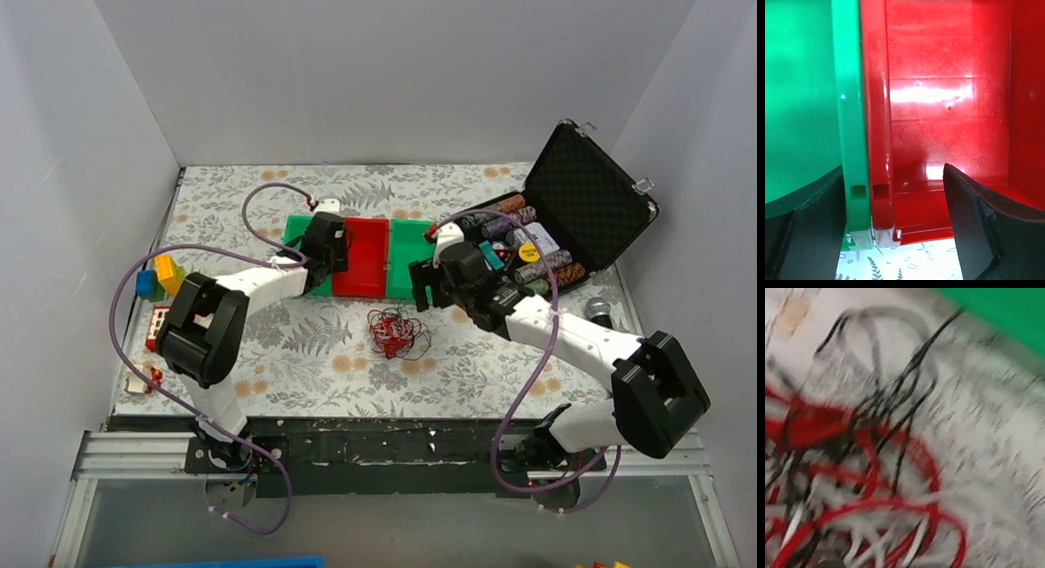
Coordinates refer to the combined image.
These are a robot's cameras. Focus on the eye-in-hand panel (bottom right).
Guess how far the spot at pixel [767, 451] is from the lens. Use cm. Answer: 22.2
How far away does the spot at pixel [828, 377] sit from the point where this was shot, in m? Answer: 0.223
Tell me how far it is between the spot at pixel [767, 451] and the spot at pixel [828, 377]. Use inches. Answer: 1.4
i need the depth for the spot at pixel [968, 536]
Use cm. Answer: 20.7
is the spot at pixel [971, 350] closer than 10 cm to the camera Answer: nope
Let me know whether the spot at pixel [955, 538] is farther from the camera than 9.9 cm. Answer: yep
